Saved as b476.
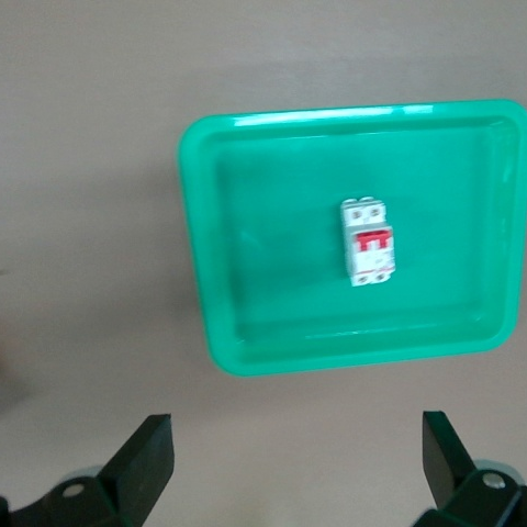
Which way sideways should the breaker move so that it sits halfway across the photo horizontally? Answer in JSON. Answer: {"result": "left"}
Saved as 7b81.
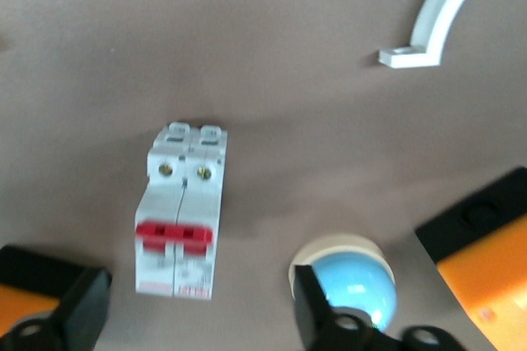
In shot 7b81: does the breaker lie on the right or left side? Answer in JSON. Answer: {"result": "left"}
